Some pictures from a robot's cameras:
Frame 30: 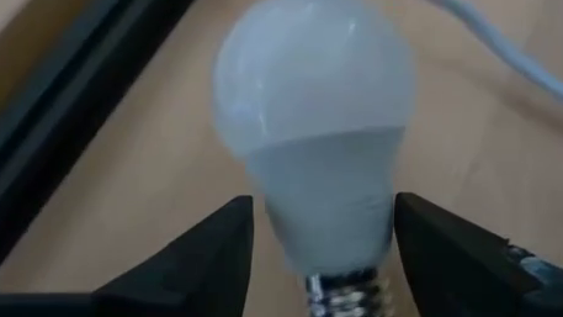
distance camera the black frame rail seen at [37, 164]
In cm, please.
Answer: 14.2 cm.
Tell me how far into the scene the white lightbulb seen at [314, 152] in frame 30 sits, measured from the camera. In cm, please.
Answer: 8.9 cm.
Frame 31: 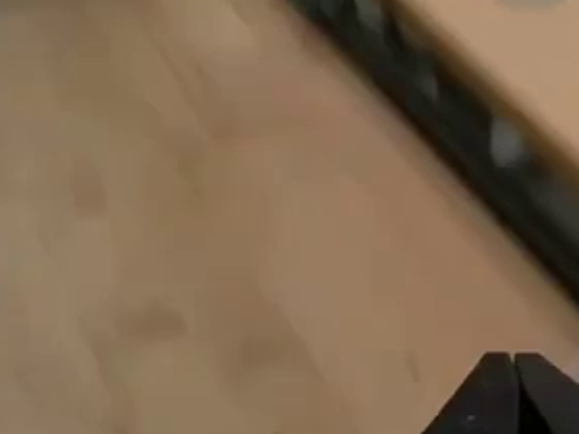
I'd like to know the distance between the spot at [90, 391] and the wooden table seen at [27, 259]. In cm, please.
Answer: 8.9 cm.
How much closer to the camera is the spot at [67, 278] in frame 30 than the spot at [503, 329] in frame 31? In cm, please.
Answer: 18.2 cm.
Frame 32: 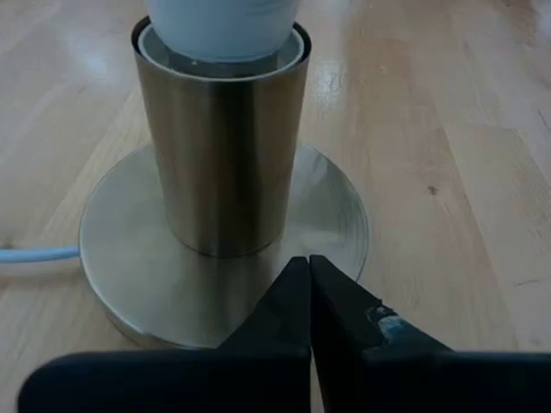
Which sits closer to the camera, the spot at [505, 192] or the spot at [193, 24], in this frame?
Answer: The spot at [193, 24].
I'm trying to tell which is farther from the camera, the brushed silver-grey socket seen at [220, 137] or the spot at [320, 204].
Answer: The spot at [320, 204].
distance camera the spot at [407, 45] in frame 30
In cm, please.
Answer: 14.8 cm.
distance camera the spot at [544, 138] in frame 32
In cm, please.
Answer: 20.6 cm.
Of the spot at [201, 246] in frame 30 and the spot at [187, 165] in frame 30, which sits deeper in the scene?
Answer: The spot at [187, 165] in frame 30.
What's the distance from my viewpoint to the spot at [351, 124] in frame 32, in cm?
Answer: 20.0 cm.
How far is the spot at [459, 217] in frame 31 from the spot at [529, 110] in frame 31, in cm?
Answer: 9.7 cm.
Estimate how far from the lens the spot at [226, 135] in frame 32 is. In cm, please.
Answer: 9.1 cm.
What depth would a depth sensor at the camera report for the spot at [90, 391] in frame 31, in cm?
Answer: 33.0 cm.
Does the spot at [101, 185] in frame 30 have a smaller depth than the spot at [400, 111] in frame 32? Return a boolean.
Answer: True
